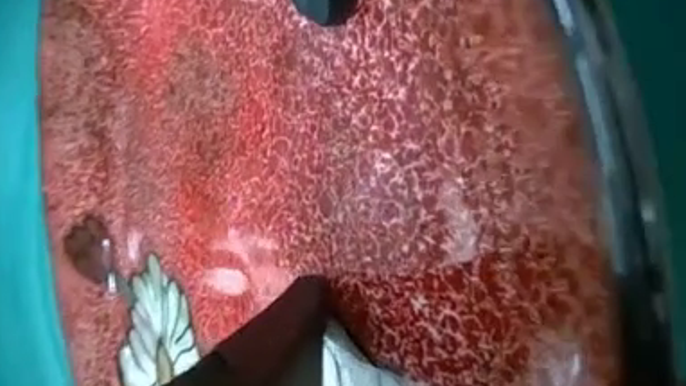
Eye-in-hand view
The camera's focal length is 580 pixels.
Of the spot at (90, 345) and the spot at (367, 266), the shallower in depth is the spot at (367, 266).
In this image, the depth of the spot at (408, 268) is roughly 91mm.
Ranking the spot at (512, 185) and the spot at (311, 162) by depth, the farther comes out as the spot at (311, 162).
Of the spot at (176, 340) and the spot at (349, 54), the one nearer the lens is the spot at (349, 54).
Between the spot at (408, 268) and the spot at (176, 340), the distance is 71mm.
